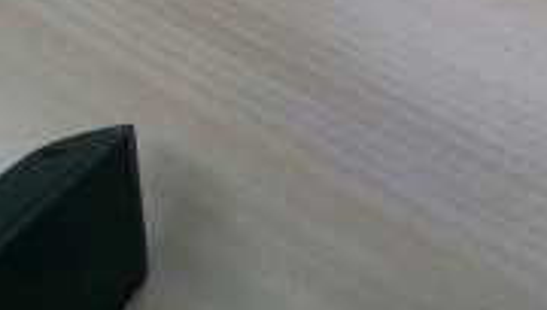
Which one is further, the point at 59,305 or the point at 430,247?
the point at 430,247

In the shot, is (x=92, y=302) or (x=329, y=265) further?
(x=329, y=265)

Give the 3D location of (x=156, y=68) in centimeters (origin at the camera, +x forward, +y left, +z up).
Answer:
(11.6, 1.9, 1.5)

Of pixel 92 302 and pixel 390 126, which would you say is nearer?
pixel 92 302

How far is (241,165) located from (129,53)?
1.16 inches

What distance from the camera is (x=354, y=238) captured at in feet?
0.33

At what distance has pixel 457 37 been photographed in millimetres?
109

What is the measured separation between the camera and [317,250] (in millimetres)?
99

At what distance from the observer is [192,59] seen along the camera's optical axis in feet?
0.38

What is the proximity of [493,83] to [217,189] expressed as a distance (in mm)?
48

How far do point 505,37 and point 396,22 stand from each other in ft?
0.06

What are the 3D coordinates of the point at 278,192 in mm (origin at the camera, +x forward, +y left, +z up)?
(104, -1, -6)

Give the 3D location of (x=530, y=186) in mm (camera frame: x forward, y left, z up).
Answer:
(97, -39, -5)

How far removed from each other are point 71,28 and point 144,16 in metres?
0.01

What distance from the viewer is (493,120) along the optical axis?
102mm

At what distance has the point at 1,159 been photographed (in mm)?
114

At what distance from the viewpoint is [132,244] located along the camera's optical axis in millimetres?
84

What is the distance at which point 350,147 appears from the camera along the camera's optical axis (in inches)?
4.12

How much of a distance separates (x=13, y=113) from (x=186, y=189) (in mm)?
33

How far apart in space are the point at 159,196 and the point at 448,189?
44 millimetres

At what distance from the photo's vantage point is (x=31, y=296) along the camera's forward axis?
67mm
